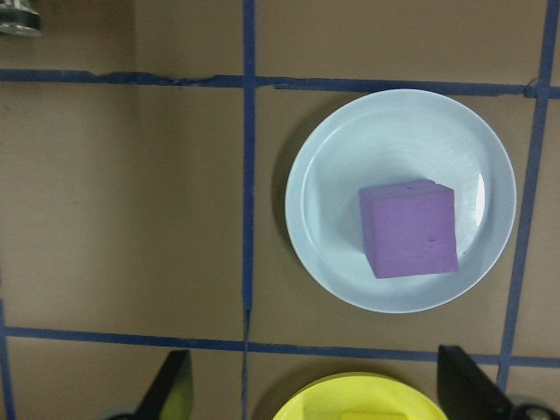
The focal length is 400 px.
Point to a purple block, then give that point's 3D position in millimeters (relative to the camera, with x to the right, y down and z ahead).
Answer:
(408,228), at (103, 16, 334)

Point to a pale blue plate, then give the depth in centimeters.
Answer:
(350, 165), 38.2 centimeters

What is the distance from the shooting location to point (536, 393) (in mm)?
424

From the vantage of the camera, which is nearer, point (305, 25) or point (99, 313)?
point (305, 25)

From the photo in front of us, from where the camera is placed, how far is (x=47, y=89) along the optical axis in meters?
0.389

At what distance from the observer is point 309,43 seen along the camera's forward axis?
0.369 m

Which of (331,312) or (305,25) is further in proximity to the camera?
(331,312)

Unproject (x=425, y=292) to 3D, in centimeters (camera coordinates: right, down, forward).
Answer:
(14.0, 8.2, 39.9)

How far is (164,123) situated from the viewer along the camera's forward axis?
39.0 centimetres

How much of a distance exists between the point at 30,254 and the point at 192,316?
18.3 cm

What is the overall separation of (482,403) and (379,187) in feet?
0.909

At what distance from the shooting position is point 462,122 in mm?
367

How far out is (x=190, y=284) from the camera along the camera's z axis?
42.2 centimetres

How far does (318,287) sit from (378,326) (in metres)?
0.075

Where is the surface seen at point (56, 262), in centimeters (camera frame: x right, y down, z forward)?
(-23.9, 5.6, 42.6)

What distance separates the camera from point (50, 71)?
385mm

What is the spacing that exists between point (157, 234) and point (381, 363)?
27.0 cm

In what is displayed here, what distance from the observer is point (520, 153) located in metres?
0.377
